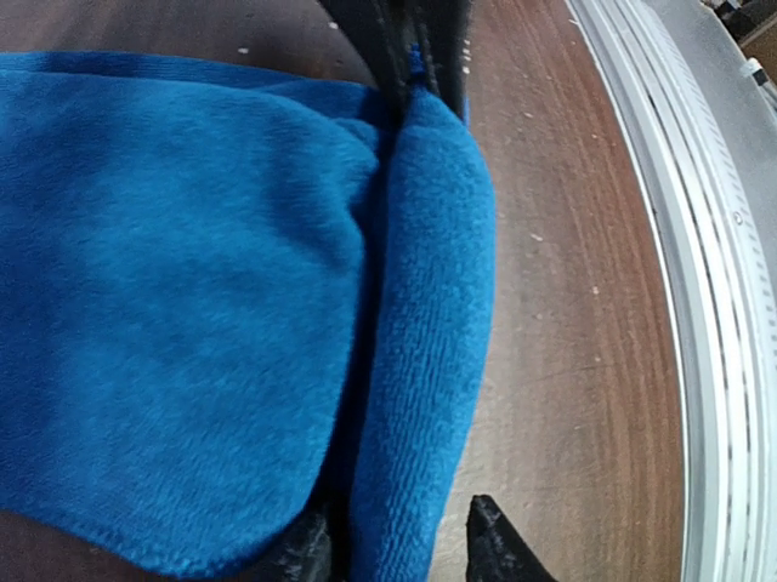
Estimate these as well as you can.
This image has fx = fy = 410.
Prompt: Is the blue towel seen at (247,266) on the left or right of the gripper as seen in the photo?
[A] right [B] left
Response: [B] left

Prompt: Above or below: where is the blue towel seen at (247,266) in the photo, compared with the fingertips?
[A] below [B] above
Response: [B] above

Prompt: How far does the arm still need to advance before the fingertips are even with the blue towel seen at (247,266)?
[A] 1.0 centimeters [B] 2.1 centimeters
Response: [B] 2.1 centimeters

